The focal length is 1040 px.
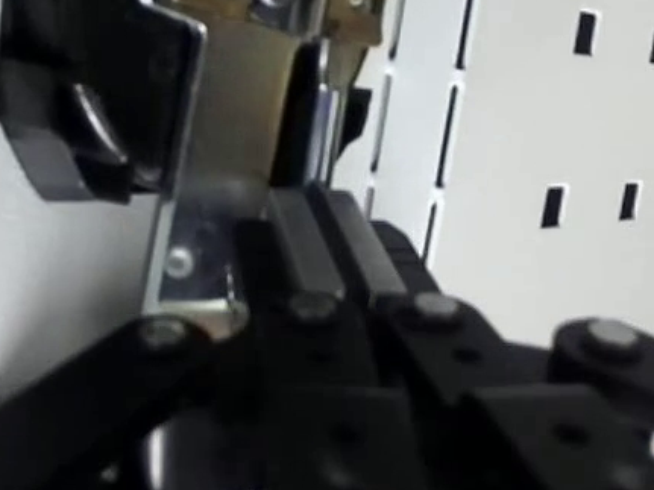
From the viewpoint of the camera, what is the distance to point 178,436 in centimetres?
11.7

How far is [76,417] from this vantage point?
10.7 cm

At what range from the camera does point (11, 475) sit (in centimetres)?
9.8

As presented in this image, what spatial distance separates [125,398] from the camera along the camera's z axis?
0.111m

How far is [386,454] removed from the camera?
98 millimetres
